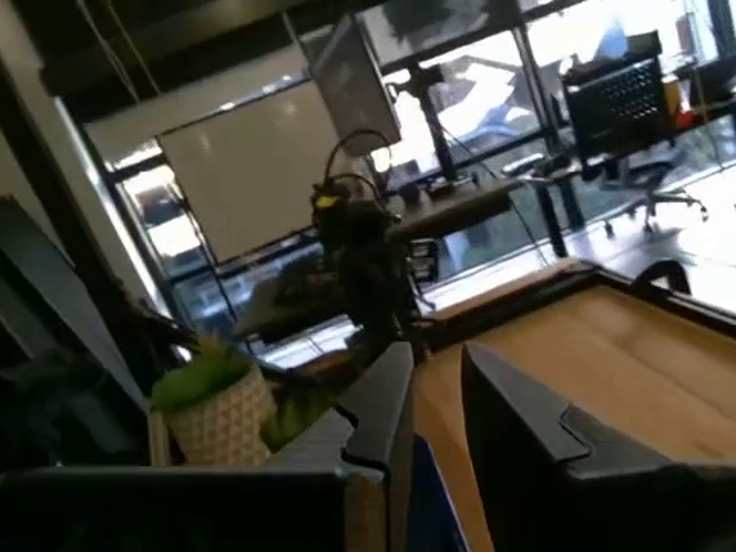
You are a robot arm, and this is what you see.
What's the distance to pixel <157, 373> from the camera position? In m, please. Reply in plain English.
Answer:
Pixel <157, 373> appears at a camera distance of 0.770 m.
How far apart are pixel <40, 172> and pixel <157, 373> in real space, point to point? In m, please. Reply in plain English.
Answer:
The vector from pixel <40, 172> to pixel <157, 373> has a length of 0.321 m.
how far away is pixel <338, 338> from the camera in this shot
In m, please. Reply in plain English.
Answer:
Measured from the camera, pixel <338, 338> is 1.048 m away.
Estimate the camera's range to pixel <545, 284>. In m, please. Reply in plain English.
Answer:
Pixel <545, 284> sits 0.853 m from the camera.
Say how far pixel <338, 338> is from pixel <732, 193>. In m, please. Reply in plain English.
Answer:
Pixel <338, 338> and pixel <732, 193> are 3.595 m apart.
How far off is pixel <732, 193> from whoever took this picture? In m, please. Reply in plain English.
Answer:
Pixel <732, 193> has a depth from the camera of 3.379 m.
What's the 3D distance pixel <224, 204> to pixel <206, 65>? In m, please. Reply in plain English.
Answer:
The 3D distance between pixel <224, 204> and pixel <206, 65> comes to 0.902 m.
